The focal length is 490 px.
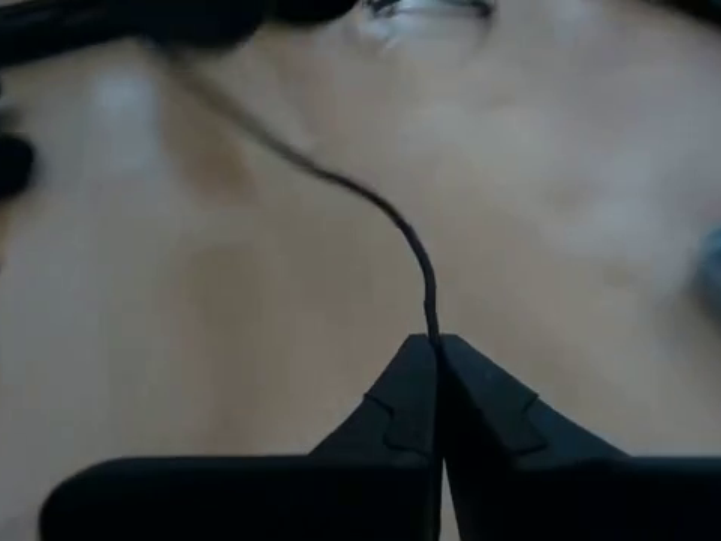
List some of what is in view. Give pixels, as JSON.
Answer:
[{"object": "wire", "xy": [391, 211]}]

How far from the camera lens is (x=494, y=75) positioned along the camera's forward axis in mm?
319

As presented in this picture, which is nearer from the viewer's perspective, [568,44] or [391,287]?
[391,287]

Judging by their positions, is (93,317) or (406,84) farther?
(406,84)

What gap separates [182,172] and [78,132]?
94 millimetres

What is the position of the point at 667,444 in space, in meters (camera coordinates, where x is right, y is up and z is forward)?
(0.106, -0.060, 0.160)

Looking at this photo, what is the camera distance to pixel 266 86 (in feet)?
1.115

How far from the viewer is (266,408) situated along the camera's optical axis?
188mm

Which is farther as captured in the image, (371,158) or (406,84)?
(406,84)

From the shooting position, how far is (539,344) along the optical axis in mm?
190

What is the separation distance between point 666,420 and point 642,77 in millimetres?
236

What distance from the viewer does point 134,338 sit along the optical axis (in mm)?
216

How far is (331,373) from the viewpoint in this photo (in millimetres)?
194

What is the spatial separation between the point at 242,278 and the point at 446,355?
0.156 m

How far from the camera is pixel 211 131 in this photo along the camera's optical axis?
0.312 metres

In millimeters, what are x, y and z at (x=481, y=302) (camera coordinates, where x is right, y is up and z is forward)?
(52, -14, 207)

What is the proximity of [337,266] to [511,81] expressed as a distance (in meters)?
0.184

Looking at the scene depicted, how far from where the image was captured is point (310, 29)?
38.9 centimetres
